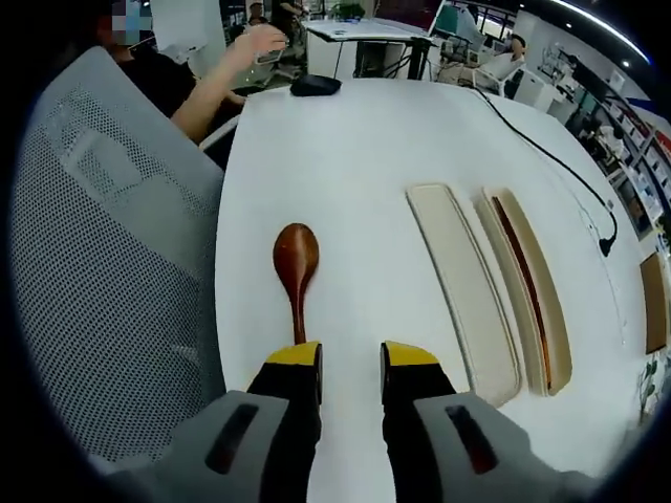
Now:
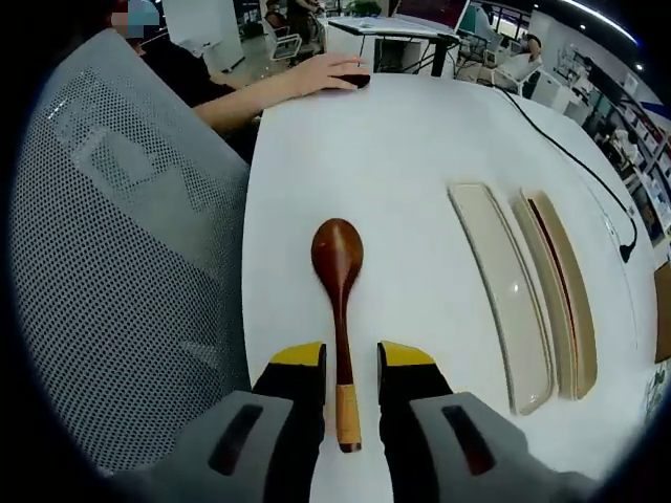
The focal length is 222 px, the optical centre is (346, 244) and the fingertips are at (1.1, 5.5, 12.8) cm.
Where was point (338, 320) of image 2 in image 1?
[296, 319]
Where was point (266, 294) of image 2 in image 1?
[236, 295]
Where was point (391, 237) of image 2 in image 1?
[347, 239]
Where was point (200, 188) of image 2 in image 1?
[180, 192]
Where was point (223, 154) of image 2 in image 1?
[200, 161]
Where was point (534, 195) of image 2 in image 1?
[498, 193]
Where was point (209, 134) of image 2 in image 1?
[186, 143]
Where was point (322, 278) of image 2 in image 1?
[282, 279]
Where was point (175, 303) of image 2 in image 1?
[161, 303]
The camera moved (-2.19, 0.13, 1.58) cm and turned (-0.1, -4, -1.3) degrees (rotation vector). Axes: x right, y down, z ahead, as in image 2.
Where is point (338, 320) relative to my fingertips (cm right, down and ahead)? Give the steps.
Match in image 1: (296, 319)
Lens distortion: too large to triangulate
Depth ≈ 14.6 cm
Right of the camera ≈ -0.5 cm
Down from the camera ≈ 5.2 cm
Offset = (right, down, depth) - fingertips = (-0.5, 5.2, 14.6) - (1.1, 5.5, 12.8) = (-1.6, -0.3, 1.8) cm
Would the fingertips close on that exact spot? no
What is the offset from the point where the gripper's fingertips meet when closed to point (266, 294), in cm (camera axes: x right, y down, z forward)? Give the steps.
Match in image 1: (236, 295)
Lens distortion: too large to triangulate
Depth ≈ 16.1 cm
Right of the camera ≈ -6.2 cm
Down from the camera ≈ 3.9 cm
Offset = (right, down, depth) - fingertips = (-6.2, 3.9, 16.1) - (1.1, 5.5, 12.8) = (-7.3, -1.6, 3.3) cm
Would the fingertips close on that exact spot? no
